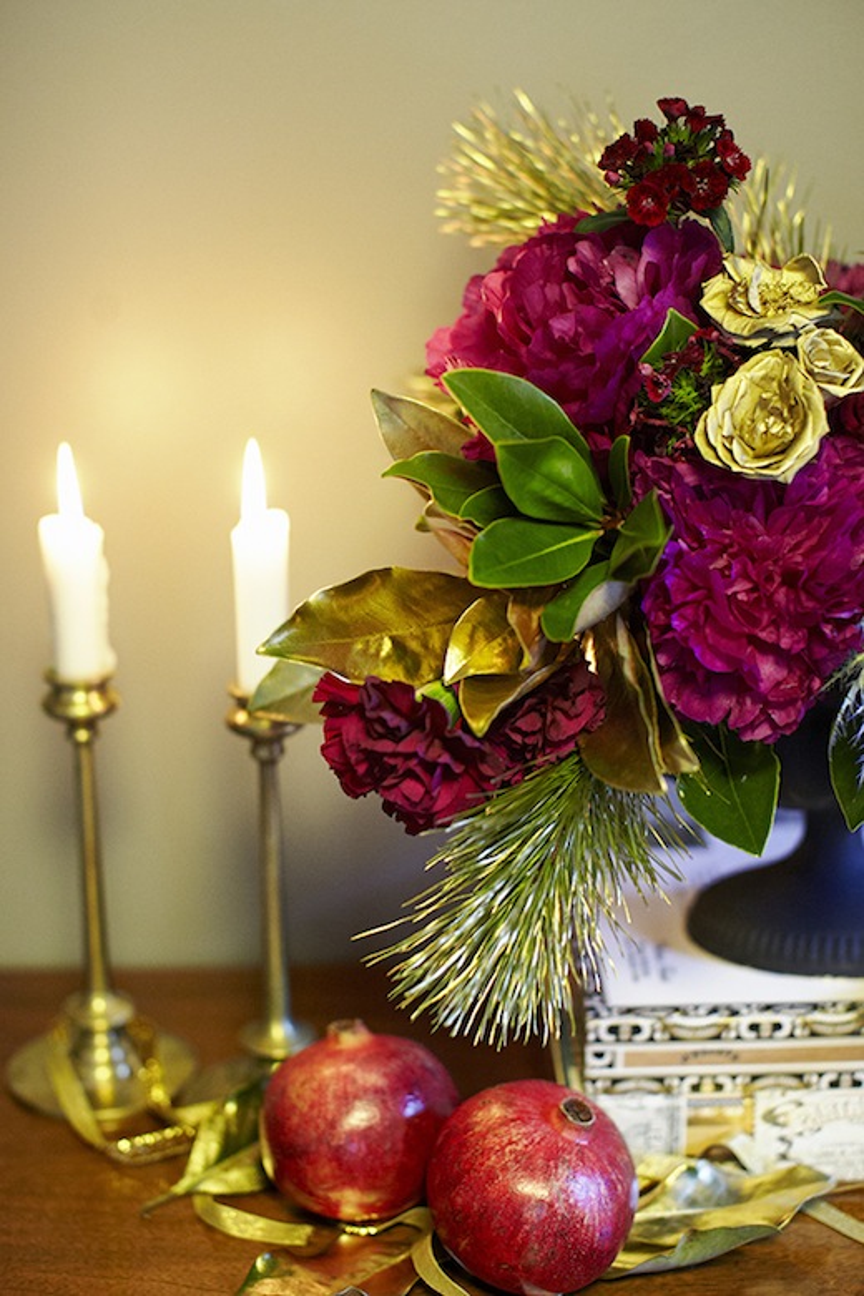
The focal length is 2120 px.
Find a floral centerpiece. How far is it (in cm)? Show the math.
Location: (598, 550)
Endpoints: (486, 1035), (698, 112)
Apparent size = sqrt((698 - 486)^2 + (1035 - 112)^2) = 947 px
Real size ≈ 39.7 cm
Depth = focal length * real size / apparent size = 2120 * 39.7 / 947 = 88.9 cm
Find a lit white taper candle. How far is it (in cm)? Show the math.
Location: (258, 572)
Endpoints: (248, 695), (255, 442)
Apparent size = sqrt((255 - 248)^2 + (695 - 442)^2) = 253 px
Real size ≈ 12.3 cm
Depth = focal length * real size / apparent size = 2120 * 12.3 / 253 = 103.1 cm
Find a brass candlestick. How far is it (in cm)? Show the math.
Location: (273, 908)
Endpoints: (250, 1080), (270, 718)
Apparent size = sqrt((270 - 250)^2 + (1080 - 718)^2) = 363 px
Real size ≈ 18.5 cm
Depth = focal length * real size / apparent size = 2120 * 18.5 / 363 = 108.0 cm
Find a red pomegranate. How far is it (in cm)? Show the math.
Location: (532, 1188)
Endpoints: (484, 1090), (580, 1286)
Apparent size = sqrt((580 - 484)^2 + (1286 - 1090)^2) = 218 px
Real size ≈ 9.3 cm
Depth = focal length * real size / apparent size = 2120 * 9.3 / 218 = 90.4 cm
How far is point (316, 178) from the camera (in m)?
1.10
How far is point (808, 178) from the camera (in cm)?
110.1
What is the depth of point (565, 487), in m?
0.88
